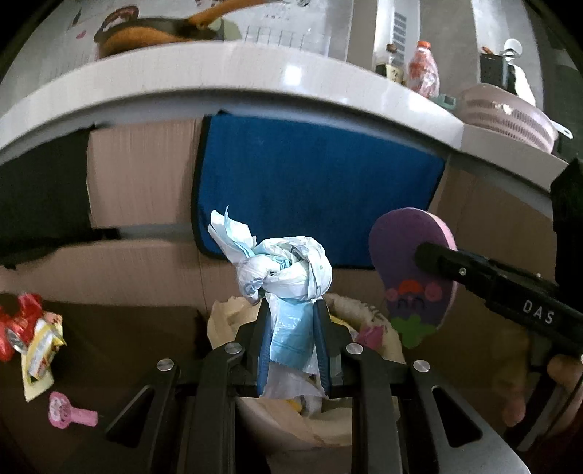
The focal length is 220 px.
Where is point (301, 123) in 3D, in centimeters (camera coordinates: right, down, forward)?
(1.0, -13.9, 22.6)

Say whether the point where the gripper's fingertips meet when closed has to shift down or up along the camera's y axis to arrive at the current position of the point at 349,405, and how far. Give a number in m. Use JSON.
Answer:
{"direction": "down", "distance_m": 0.150}

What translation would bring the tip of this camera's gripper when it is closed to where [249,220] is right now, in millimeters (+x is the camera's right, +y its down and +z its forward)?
(-52, -65, 136)

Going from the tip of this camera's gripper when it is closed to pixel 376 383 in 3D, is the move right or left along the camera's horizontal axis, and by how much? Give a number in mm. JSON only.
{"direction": "right", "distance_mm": 26}

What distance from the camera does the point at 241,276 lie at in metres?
0.113

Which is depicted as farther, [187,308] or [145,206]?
[187,308]

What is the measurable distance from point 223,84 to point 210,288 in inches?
10.60

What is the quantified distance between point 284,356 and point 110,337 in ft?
0.972

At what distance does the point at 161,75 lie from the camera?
140 millimetres

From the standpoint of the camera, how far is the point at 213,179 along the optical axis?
0.228 meters

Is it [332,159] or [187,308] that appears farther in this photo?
[187,308]

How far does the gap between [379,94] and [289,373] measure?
287 millimetres

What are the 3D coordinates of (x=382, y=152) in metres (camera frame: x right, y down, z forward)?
(0.123, -0.128, 0.269)

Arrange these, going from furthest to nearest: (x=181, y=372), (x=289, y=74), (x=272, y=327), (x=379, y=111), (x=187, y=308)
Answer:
(x=187, y=308), (x=379, y=111), (x=289, y=74), (x=272, y=327), (x=181, y=372)

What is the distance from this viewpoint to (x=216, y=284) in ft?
1.022

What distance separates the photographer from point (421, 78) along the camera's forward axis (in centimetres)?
39.0

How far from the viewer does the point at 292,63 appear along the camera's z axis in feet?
0.557

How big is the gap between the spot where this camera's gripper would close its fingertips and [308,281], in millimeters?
22

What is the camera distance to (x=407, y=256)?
17.6 cm

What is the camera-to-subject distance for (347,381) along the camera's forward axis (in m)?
0.062

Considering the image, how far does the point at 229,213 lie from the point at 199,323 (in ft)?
0.565

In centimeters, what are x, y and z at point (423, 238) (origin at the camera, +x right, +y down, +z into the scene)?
(9.8, -0.6, 14.7)

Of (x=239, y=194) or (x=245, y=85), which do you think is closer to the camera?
(x=245, y=85)

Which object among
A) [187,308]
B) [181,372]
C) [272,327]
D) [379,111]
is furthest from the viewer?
[187,308]

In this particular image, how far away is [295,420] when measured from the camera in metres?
0.171

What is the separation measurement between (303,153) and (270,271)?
180 millimetres

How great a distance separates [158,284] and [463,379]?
551mm
